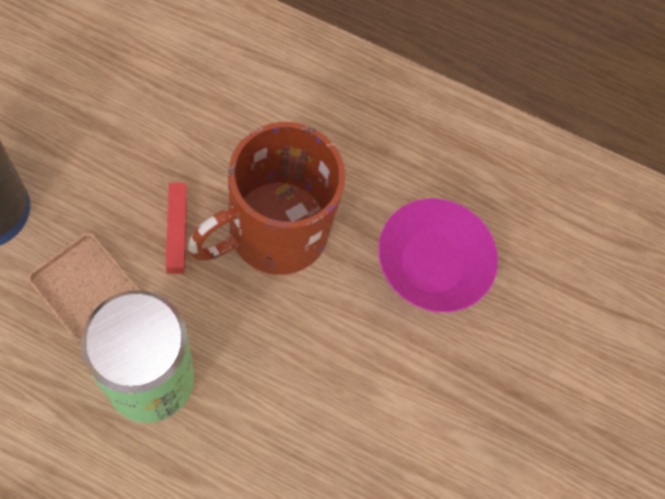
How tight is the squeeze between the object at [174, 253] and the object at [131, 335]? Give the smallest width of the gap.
5.1 cm

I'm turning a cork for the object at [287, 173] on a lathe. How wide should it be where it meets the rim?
7.5 cm

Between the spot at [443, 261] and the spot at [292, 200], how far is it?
13.4 cm

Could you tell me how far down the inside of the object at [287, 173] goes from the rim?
9.6 cm

